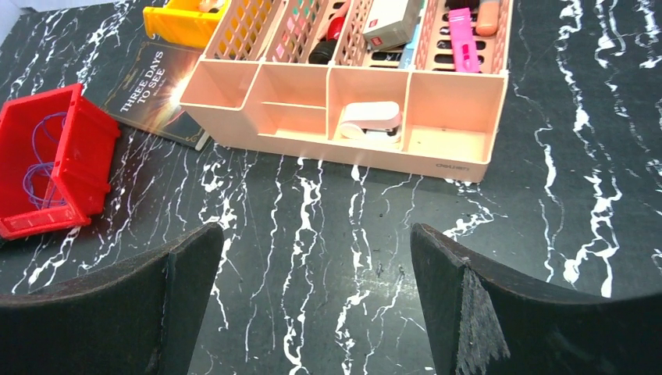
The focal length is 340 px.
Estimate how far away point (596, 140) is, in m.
0.338
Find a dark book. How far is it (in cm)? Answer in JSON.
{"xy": [144, 105], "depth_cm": 49.6}
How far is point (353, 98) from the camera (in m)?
0.357
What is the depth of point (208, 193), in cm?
41.9
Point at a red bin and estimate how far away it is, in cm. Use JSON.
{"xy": [67, 166], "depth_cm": 39.3}
